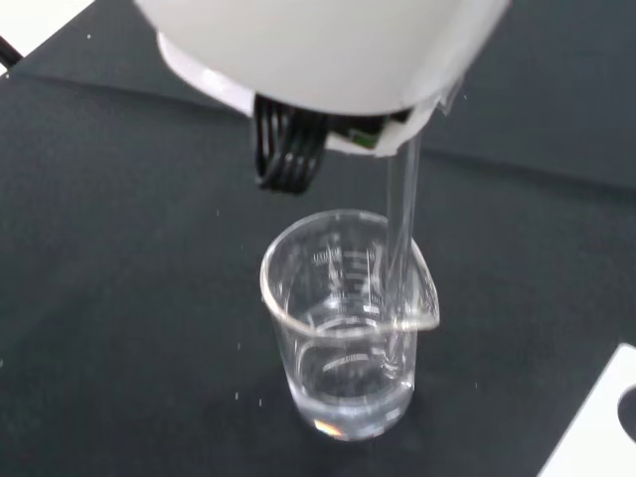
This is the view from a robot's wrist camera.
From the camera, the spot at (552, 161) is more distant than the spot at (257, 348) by 75mm.
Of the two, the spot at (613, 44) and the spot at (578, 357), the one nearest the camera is the spot at (578, 357).
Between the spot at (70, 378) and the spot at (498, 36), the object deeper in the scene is the spot at (498, 36).
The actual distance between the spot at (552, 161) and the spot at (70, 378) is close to 327mm.
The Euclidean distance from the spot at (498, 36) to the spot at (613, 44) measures 90mm.
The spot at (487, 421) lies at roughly 297mm from the camera.
